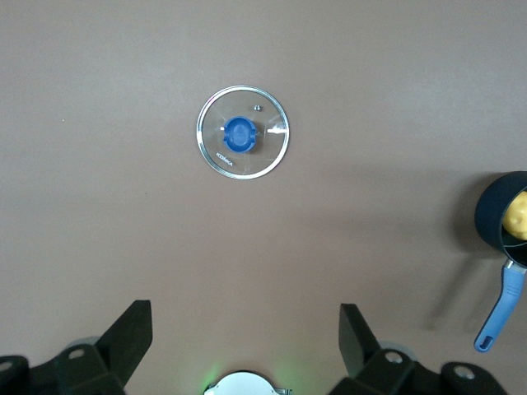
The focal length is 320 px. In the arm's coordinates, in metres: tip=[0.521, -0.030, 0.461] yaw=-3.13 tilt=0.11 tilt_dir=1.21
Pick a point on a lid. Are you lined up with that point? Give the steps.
Lid: pixel (243, 132)
Where the gripper would land: (270, 186)
Gap right in the image ≈ -0.044 m
Gap up in the image ≈ 0.102 m
Image right, in the arm's axes = (cos(yaw), sin(yaw)) = (cos(-3.13), sin(-3.13)) = (-1.000, -0.012)
Image up, in the arm's axes = (-sin(yaw), cos(yaw)) = (0.012, -1.000)
Move = gap right × image right + gap up × image up = -0.044 × (-1.000, -0.012) + 0.102 × (0.012, -1.000) = (0.045, -0.101) m
Goal = tip + move = (0.521, -0.030) + (0.045, -0.101) = (0.566, -0.131) m
Length of the move = √(0.045² + (-0.101)²) = 0.111 m
Lined up (within 0.02 m)? 0.111 ≥ 0.02, so no
